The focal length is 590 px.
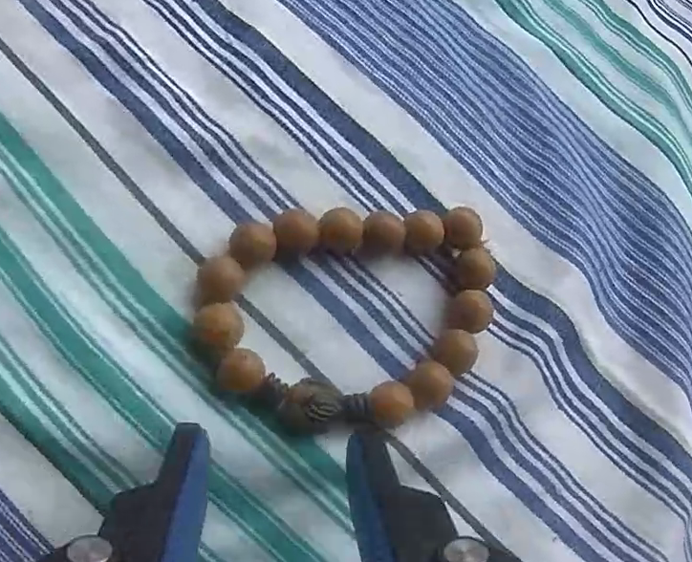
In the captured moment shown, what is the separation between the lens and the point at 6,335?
0.415ft

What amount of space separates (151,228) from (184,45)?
0.06 meters

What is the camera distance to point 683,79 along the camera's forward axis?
8.21 inches

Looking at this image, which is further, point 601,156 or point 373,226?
point 601,156

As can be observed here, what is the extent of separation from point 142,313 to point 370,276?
59 mm

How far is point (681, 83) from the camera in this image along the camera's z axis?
8.16 inches

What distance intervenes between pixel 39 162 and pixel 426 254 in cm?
10.6

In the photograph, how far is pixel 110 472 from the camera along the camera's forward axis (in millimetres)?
127

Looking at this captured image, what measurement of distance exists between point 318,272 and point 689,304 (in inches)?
5.22

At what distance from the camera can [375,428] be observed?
0.14 meters

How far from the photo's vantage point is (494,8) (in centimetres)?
18.8

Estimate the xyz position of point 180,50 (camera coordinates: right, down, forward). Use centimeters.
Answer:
(-4.6, -6.6, 15.4)

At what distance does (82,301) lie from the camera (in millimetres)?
133

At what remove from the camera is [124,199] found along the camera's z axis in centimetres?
14.1

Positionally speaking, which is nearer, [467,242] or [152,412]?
[152,412]

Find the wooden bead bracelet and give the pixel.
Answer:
[347,317]

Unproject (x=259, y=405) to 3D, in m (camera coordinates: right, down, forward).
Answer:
(-0.021, 0.030, 0.139)
